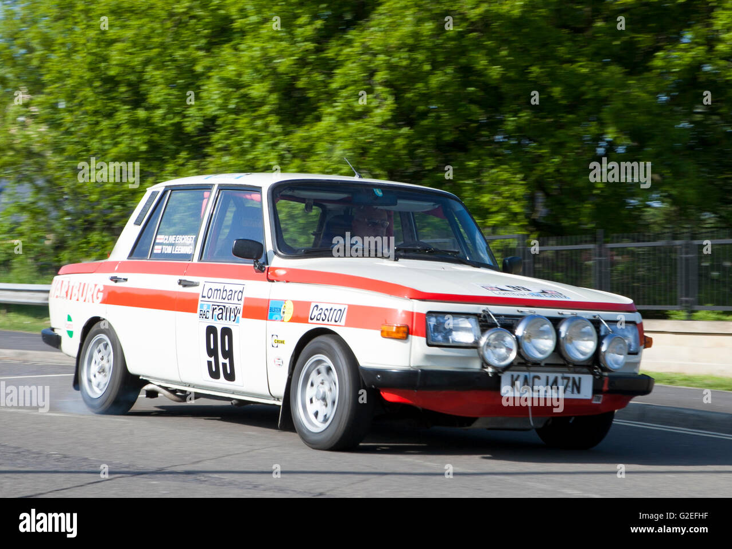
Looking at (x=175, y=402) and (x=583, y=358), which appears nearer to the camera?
(x=583, y=358)

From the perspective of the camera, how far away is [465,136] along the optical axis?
1744cm

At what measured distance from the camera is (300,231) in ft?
25.1

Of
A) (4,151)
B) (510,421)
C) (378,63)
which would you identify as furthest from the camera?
(4,151)

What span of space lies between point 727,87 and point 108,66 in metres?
11.2

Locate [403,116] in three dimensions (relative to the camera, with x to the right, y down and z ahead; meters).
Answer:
(0.61, -2.57, 16.45)

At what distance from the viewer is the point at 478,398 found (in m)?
6.40

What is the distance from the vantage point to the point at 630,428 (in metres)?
9.27

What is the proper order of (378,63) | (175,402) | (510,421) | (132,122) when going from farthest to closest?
(132,122)
(378,63)
(175,402)
(510,421)

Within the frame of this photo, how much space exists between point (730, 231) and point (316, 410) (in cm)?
1042

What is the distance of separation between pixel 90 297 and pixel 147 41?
1073cm

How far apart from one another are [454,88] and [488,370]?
10328 millimetres

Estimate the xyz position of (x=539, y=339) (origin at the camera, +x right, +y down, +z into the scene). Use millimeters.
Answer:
(1116, 419, 6515)

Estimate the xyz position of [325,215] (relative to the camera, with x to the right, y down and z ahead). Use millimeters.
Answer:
(-309, -451, 7679)

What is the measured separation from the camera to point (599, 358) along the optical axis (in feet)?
22.4

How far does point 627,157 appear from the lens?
671 inches

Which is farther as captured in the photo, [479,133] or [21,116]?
[21,116]

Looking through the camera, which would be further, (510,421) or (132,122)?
(132,122)

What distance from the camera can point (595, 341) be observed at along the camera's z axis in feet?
22.2

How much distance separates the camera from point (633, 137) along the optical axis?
16996 millimetres

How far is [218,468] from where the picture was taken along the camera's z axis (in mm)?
6173

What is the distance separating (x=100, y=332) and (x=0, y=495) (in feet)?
12.6

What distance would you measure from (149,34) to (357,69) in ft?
16.2
